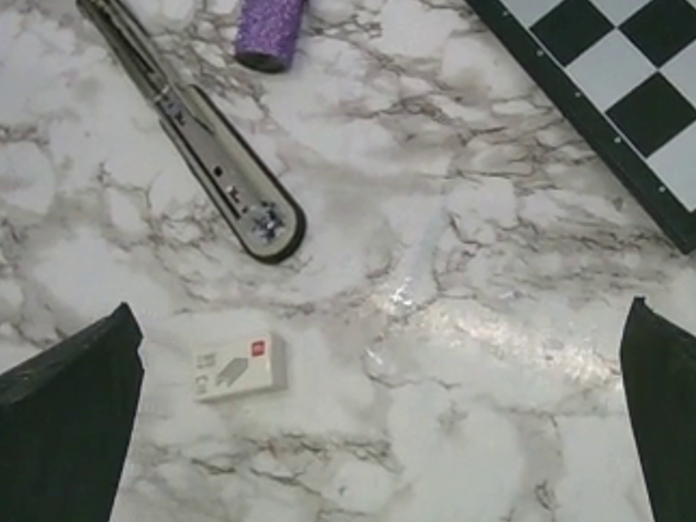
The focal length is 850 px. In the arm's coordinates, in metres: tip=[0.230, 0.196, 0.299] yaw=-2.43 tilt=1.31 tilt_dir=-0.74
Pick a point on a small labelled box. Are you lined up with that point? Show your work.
Small labelled box: pixel (227, 369)
Spot straight below the gripper: (644, 494)
Error right in the image: about -0.223 m
Error up in the image: about 0.079 m
Image right, in the arm's axes = (cos(yaw), sin(yaw)) = (cos(-2.43), sin(-2.43)) = (-0.757, -0.653)
Image up, in the arm's axes = (-sin(yaw), cos(yaw)) = (0.653, -0.757)
Move = error right * image right + error up * image up = -0.223 * (-0.757, -0.653) + 0.079 * (0.653, -0.757) = (0.220, 0.086) m
Goal = tip + move = (0.230, 0.196) + (0.220, 0.086) = (0.450, 0.282) m
Length of the move = sqrt(0.220^2 + 0.086^2) = 0.236 m
Lined up (within 0.02 m)? 0.236 >= 0.02, so no
